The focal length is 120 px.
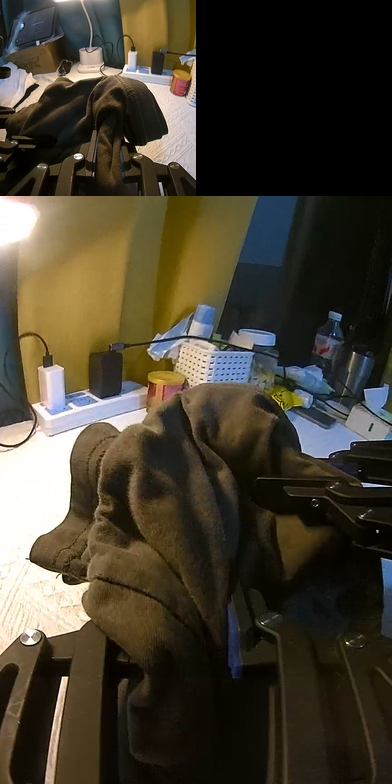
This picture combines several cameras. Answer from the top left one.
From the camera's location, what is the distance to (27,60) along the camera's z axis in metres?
0.425

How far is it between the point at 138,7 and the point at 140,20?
0.142 feet

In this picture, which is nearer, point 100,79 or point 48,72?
point 100,79

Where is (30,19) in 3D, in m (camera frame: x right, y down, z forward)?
(-0.300, -0.341, 0.380)

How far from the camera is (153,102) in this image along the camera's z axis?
0.104 meters

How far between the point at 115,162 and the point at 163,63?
37.3 centimetres

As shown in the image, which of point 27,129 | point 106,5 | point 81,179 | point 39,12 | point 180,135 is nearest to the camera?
point 81,179

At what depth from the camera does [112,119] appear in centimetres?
10.0

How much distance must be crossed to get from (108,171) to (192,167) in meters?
0.180

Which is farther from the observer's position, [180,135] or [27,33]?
[27,33]

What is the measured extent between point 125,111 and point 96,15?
1.288 ft

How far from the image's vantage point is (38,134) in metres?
0.119

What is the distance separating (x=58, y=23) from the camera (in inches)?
15.59

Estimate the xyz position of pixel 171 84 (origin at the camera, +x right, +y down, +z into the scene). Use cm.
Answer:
(21.3, -4.0, 30.4)

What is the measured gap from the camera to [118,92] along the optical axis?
0.105 meters

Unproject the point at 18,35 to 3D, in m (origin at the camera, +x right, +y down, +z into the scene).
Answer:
(-0.342, -0.263, 0.381)

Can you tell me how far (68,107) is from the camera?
127 mm

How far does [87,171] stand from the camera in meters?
0.065

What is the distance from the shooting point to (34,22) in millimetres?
381

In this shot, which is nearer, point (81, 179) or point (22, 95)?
point (81, 179)

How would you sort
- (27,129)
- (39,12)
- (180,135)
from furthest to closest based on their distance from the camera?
(39,12) → (180,135) → (27,129)

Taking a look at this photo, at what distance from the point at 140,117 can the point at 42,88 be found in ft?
1.231

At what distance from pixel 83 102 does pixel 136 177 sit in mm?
92
